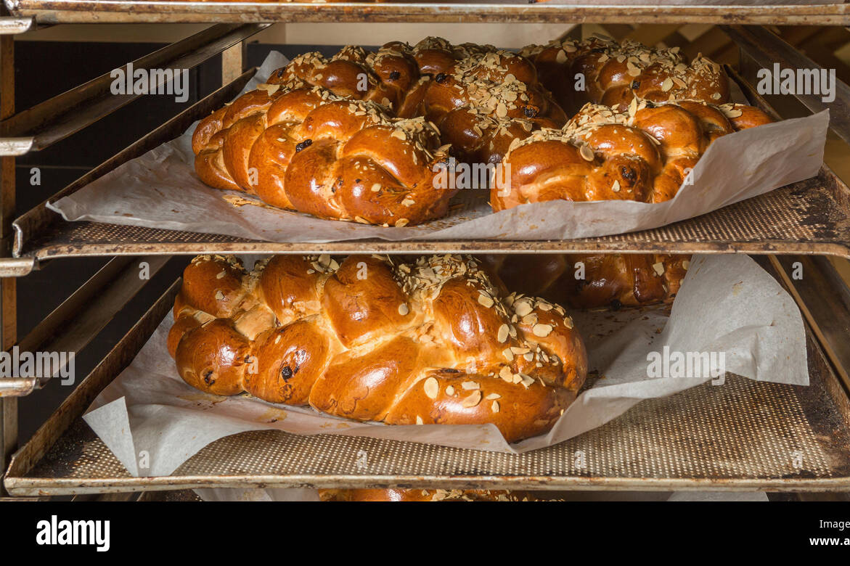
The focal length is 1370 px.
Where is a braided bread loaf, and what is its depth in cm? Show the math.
Pixel: (379, 340)
Edges: (176, 315), (586, 366)
Size in the image = √((586 - 176)² + (366 - 315)²) = 413 px
Real size ≈ 23.8 cm
Distance from the camera = focal length · real size / size in the image = 1370 · 23.8 / 413 = 78.9 cm
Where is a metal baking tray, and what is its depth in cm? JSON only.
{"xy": [720, 229], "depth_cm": 74.3}
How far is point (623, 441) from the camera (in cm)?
77.6
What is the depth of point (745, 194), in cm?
79.2
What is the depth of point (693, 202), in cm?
75.8
